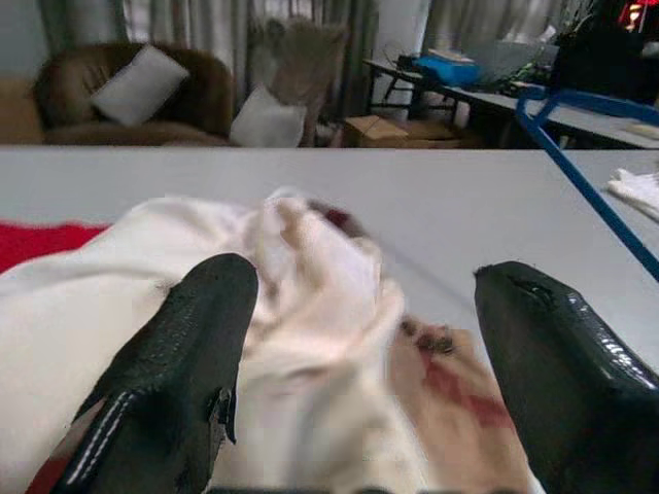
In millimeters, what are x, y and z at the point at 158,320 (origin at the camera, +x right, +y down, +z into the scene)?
(-29, 12, 69)

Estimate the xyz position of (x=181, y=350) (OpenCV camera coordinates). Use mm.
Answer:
(-23, 16, 63)

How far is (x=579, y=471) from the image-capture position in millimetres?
65

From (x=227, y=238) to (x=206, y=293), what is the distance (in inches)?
5.92

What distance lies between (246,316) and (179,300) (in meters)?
0.03

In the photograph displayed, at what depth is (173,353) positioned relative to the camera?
62 mm

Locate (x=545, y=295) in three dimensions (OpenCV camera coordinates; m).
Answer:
(0.039, 0.009, 0.077)

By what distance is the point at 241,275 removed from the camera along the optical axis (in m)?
0.09

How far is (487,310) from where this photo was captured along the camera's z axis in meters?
0.10

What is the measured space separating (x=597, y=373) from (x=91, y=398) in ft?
0.24

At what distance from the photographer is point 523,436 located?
0.266 feet

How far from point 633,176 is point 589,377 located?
0.71m

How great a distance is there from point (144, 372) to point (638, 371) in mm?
72

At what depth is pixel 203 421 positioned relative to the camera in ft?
0.23

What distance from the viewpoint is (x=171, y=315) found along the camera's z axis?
69 millimetres

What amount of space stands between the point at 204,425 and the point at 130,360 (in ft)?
0.06

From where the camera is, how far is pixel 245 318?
0.10 m

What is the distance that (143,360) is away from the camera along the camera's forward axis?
61 mm
